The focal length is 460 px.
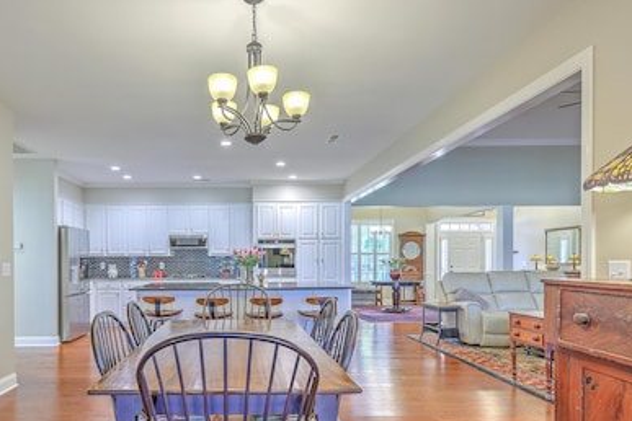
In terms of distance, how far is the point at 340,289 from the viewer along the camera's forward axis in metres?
5.38

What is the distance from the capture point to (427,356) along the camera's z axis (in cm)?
554

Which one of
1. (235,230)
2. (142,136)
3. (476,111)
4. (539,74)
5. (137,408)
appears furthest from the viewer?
(235,230)

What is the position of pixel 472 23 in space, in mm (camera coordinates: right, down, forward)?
(855, -1053, 2986)

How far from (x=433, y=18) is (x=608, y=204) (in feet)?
4.43

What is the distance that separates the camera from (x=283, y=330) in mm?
2859

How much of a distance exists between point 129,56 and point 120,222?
519cm

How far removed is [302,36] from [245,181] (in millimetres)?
5085

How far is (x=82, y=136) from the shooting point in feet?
15.5

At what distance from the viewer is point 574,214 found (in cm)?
1039

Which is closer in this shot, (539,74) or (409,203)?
(539,74)

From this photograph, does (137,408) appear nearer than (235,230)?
Yes

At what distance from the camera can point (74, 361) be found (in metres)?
4.61

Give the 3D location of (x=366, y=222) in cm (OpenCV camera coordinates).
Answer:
(128, 40, 1317)

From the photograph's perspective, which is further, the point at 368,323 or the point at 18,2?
the point at 368,323

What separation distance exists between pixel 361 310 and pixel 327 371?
29.1ft

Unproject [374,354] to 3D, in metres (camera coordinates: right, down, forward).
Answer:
(0.67, 1.76, 5.53)

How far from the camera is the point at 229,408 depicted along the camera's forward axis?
4.71 ft

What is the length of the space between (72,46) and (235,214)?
17.3 ft

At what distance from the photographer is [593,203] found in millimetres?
2573

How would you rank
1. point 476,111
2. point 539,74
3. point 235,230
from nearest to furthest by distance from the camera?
point 539,74
point 476,111
point 235,230

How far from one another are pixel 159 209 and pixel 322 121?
4.18 meters

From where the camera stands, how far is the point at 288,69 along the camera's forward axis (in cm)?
343
